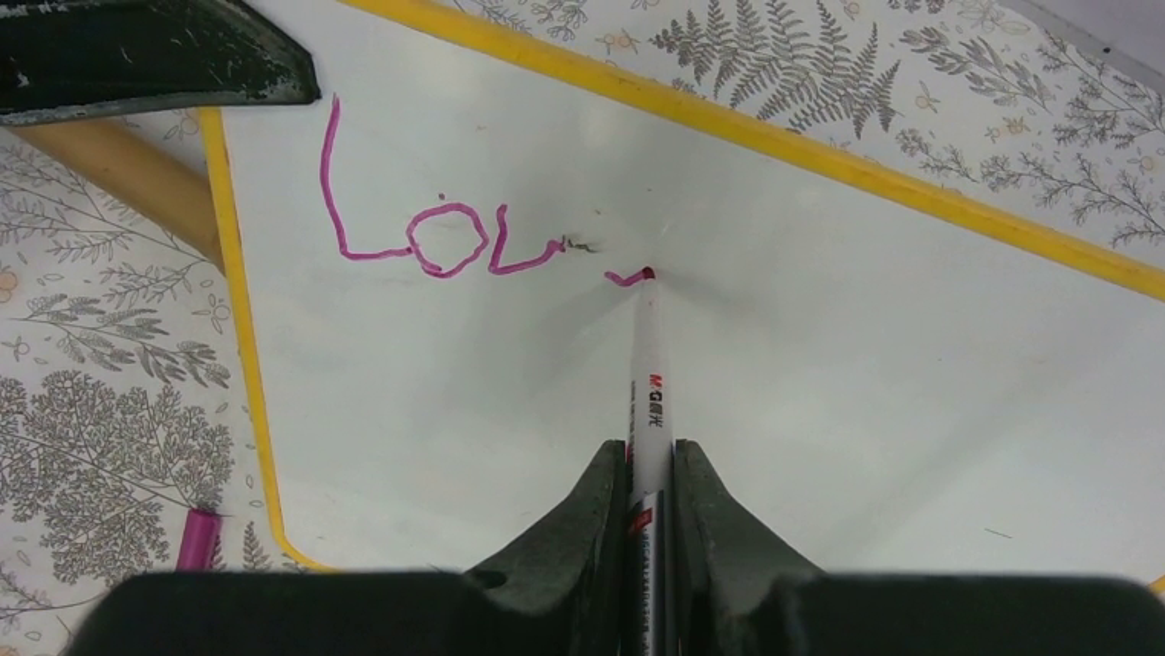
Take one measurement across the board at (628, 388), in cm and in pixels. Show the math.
Physical size ≈ 34.9 cm
Edges: (227, 249), (1160, 574)
Size in pixels = √((1160 − 227)² + (574 − 249)²) = 988 px
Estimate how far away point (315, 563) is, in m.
0.324
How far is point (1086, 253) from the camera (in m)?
0.168
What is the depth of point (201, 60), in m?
0.158
